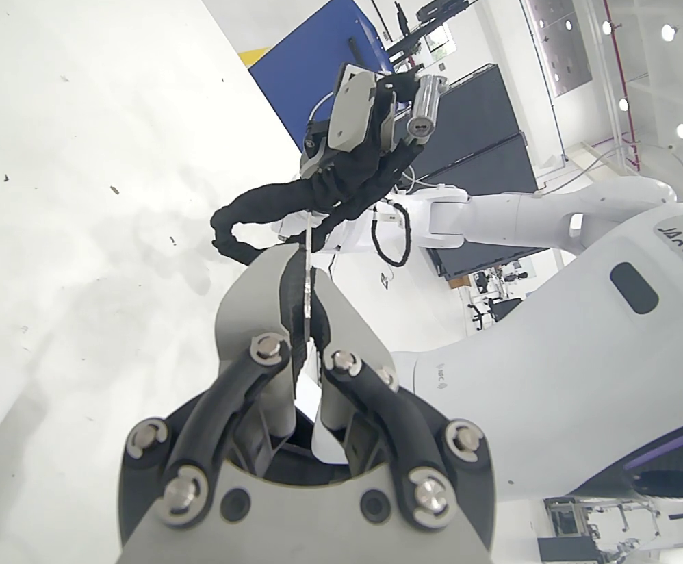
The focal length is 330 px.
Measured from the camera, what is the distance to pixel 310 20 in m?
1.036

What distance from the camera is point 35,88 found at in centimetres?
27.8

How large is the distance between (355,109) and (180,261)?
268 mm

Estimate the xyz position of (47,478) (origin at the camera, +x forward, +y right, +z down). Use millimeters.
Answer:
(206, -211, 143)

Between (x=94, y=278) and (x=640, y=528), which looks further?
(x=640, y=528)

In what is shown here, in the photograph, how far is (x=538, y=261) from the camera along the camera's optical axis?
5.124 m

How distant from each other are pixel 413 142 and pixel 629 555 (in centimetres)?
689.8

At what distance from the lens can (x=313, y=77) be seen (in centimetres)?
111.5

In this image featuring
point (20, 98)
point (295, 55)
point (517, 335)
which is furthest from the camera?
point (295, 55)

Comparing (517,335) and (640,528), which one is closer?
(517,335)

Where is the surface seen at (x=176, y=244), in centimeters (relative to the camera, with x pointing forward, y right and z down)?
(37.9, -20.1, -4.6)

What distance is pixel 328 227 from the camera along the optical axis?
12.01 inches

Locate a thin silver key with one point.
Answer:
(308, 296)

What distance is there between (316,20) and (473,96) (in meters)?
2.132

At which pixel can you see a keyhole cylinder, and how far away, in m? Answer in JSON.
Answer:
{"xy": [421, 126], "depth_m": 0.234}

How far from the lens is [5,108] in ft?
0.813

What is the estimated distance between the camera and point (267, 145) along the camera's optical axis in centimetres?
66.4

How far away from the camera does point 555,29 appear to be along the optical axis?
4.526 meters

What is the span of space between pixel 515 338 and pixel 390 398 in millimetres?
393
